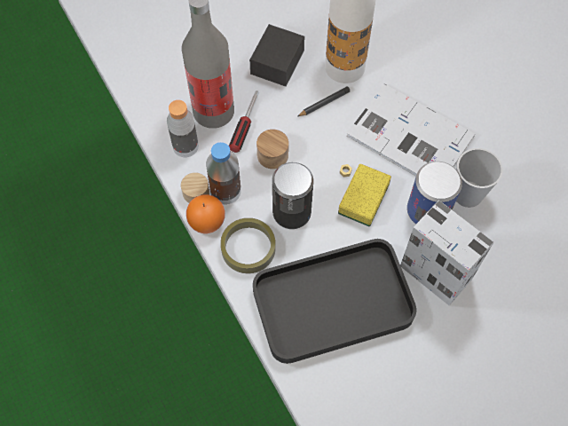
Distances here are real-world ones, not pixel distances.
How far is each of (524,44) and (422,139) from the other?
30.5 cm

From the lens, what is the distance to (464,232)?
120.0 cm

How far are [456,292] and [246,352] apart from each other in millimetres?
924

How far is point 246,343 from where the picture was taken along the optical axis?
208.2 cm

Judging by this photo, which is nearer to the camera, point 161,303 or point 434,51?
point 434,51

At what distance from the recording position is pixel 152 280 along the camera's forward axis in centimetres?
215.8

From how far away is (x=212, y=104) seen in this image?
1.389m

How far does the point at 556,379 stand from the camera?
1.262 metres

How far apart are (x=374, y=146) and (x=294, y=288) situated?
0.301 metres

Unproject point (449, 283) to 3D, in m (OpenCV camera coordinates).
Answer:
(0.256, 0.109, 1.252)

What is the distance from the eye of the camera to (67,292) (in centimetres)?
214.2

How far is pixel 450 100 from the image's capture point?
1486 mm

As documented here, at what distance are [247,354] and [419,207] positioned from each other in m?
0.894

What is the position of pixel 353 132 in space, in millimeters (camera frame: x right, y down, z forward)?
(124, -143, 1444)

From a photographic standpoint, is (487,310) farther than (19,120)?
No

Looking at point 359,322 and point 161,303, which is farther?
point 161,303

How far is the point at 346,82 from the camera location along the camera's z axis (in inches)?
59.00
